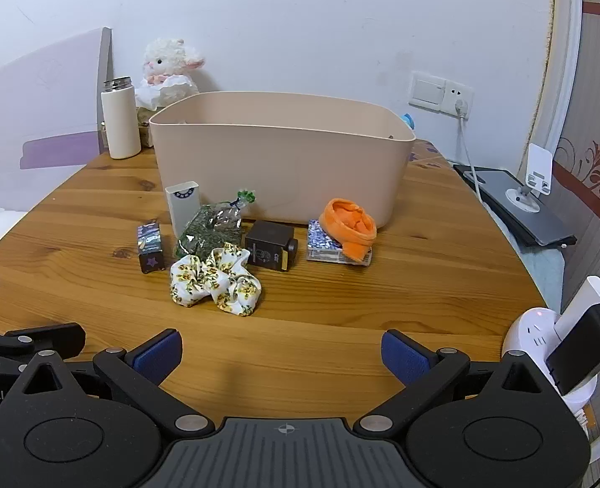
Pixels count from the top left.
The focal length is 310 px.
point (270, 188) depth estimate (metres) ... 0.32
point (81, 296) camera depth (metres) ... 0.24
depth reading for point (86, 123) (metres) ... 0.65
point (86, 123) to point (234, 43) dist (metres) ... 0.44
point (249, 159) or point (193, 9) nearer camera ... point (249, 159)
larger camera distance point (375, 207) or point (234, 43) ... point (234, 43)
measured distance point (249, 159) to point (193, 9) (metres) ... 0.60
